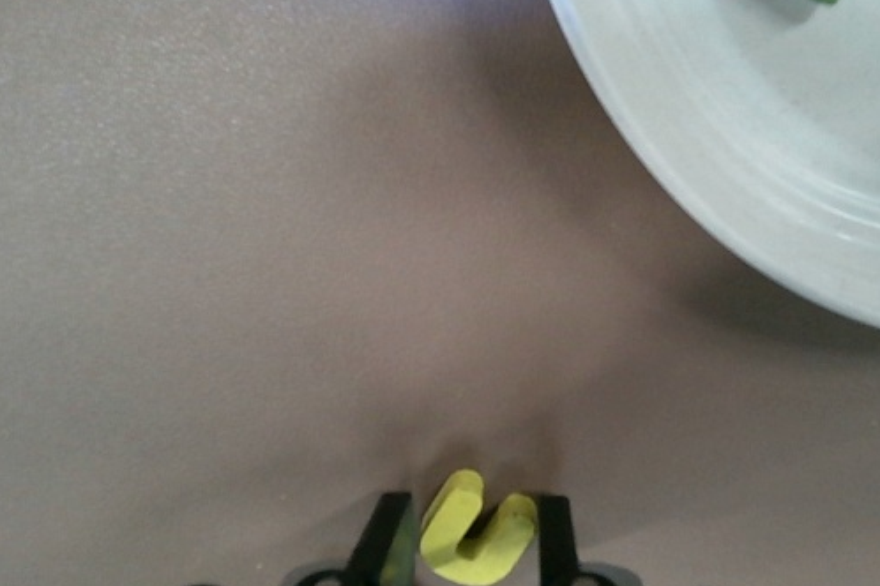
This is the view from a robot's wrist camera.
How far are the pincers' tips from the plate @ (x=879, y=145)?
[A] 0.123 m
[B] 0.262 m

[A]

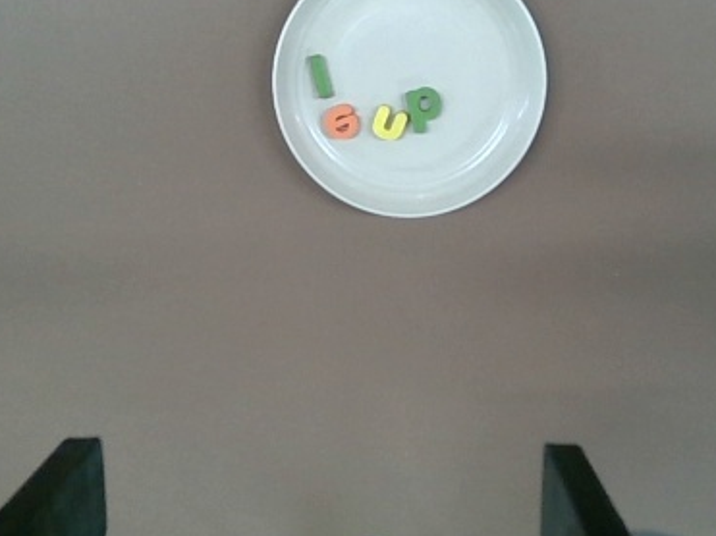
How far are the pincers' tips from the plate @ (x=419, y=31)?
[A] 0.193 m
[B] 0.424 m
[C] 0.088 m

[B]

